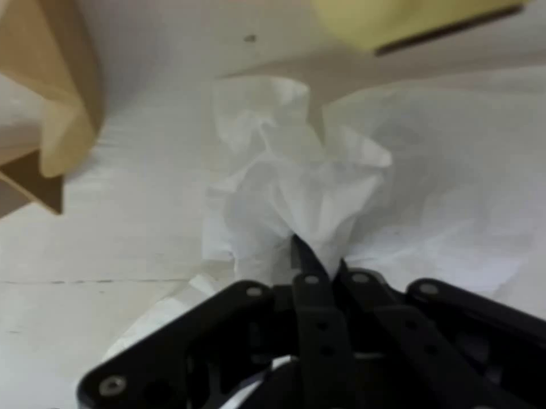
The photo places pixel [144, 129] at a depth of 145 mm.
Of pixel [279, 270] and pixel [89, 25], the lower depth value goes to pixel [89, 25].
The depth at pixel [424, 106] is 144 mm.
From the viewpoint of this photo, pixel [291, 34] is 131 mm away.
Between pixel [168, 234] and pixel [346, 107], the lens is nearest to pixel [346, 107].
